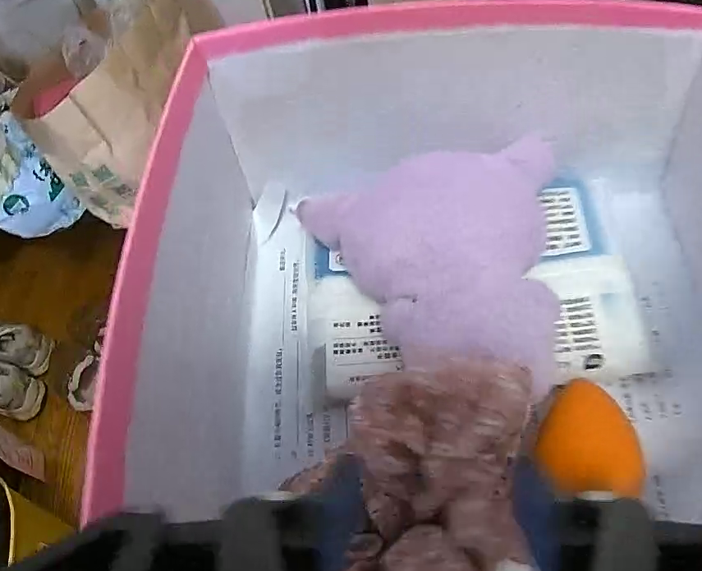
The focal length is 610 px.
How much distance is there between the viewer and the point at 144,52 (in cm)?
85.3

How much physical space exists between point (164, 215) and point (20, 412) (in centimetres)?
101.9

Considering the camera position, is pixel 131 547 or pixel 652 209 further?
pixel 652 209

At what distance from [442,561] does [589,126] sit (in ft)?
0.595

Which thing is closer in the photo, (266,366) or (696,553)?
(696,553)

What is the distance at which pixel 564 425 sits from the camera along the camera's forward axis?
7.39 inches

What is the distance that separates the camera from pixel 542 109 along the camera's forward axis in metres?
0.234

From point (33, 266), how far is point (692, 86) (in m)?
1.300

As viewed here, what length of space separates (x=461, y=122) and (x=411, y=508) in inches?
5.95

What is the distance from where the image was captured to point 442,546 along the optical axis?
0.168 metres

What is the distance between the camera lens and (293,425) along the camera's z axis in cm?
23.5

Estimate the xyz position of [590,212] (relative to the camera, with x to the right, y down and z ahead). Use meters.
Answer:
(0.101, -0.032, 0.246)

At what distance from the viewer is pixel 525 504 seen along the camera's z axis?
0.120 m

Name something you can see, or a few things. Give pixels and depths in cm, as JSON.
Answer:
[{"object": "floral cloth", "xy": [438, 468], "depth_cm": 17.6}, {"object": "orange toy", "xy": [586, 439], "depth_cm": 18.2}, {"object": "pink box", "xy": [144, 278], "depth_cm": 16.2}, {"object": "purple plush", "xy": [451, 254], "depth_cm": 21.0}]

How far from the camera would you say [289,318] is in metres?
0.262

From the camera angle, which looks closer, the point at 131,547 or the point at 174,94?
the point at 131,547

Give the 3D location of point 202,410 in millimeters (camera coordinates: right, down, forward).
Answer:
(-49, 40, 194)

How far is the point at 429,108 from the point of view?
0.237m
